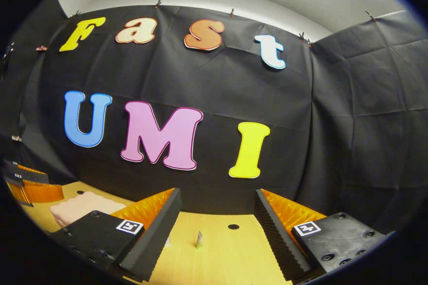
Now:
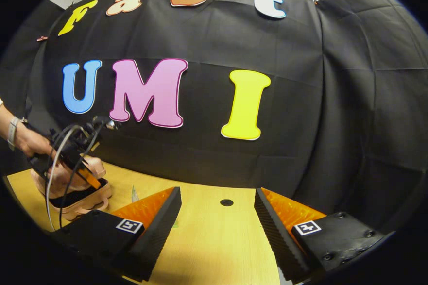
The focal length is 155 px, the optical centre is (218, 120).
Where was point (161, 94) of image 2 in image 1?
[176, 141]
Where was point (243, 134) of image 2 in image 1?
[246, 174]
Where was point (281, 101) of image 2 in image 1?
[277, 145]
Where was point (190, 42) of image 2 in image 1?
[203, 91]
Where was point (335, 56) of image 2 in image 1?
[322, 103]
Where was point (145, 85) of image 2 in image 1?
[161, 131]
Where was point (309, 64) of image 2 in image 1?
[300, 112]
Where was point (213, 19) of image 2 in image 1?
[224, 68]
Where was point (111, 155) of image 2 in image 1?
[119, 188]
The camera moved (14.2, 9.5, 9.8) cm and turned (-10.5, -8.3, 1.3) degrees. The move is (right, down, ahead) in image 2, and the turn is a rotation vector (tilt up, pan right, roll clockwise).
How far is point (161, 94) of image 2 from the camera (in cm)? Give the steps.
Same point in image 1: (176, 141)
Lens distortion: too large to triangulate
Estimated depth ≈ 57.6 cm
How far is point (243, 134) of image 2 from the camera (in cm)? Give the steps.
Same point in image 1: (246, 174)
Lens distortion: too large to triangulate
Estimated depth ≈ 61.8 cm
